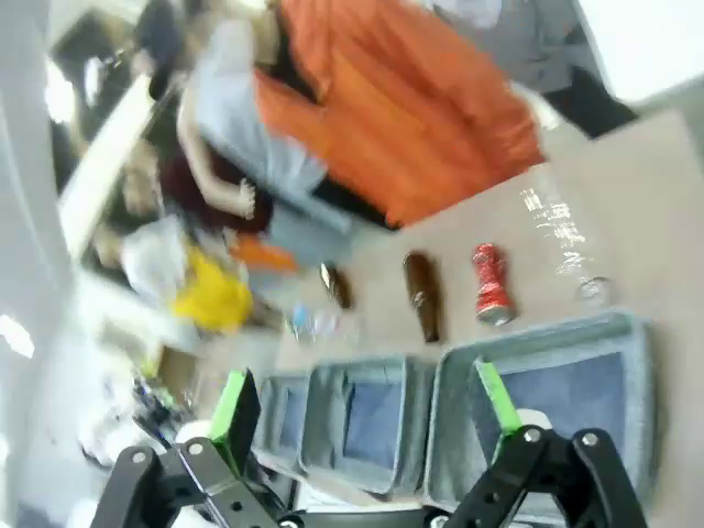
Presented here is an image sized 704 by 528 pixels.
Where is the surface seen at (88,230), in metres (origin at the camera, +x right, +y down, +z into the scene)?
(-2.495, -0.391, 3.188)

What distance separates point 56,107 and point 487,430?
3.85 m

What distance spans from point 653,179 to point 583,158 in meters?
0.14

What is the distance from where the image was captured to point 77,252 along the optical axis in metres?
3.25

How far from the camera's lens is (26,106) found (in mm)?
2192

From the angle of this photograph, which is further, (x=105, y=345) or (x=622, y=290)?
(x=105, y=345)

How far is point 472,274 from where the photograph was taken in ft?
2.19

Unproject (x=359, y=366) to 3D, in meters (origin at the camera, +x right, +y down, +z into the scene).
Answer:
(0.012, 0.178, 0.732)

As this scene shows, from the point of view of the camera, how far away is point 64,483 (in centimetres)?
295.9

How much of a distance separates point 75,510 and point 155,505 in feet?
15.57

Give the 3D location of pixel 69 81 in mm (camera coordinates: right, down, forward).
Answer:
(-2387, -1603, 2489)

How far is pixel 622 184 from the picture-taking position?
0.47 m

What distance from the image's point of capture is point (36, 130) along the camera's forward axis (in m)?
2.44

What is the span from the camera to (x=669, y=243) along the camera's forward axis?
381 mm

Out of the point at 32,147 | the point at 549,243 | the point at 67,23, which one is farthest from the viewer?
the point at 32,147

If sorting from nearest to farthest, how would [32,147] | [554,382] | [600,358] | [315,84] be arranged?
[600,358], [554,382], [315,84], [32,147]

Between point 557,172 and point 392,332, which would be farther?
point 392,332

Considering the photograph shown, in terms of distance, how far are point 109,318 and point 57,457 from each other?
64.86 inches

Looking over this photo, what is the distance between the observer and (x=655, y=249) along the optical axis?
0.40m

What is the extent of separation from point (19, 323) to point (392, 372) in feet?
12.86

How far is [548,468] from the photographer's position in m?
0.09

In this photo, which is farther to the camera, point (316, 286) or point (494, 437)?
point (316, 286)

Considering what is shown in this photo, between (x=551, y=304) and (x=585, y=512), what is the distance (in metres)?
0.49
